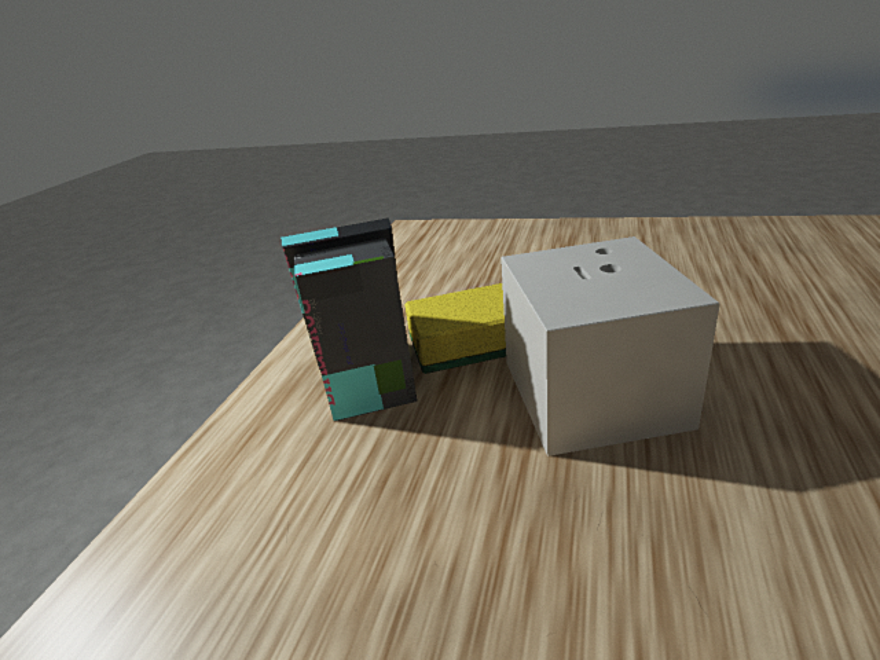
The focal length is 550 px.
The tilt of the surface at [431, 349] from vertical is 0 degrees.
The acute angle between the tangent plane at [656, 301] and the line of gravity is 90 degrees.
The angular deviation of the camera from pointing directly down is 60 degrees.
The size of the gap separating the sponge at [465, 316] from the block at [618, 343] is 0.007 m.
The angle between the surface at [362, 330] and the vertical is 0 degrees.
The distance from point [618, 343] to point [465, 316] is 0.131 m.
